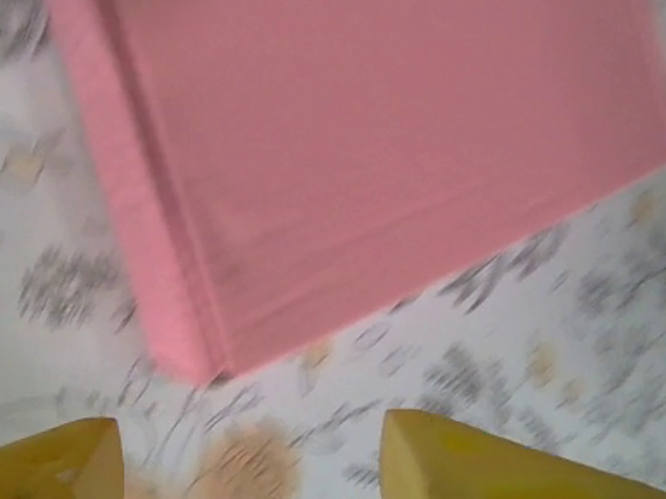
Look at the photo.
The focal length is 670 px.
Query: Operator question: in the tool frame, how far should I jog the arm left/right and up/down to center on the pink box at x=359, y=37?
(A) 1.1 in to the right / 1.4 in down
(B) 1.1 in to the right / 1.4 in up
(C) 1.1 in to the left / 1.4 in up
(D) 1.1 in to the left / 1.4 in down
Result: B
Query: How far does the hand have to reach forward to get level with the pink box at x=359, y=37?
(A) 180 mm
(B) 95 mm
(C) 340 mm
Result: B
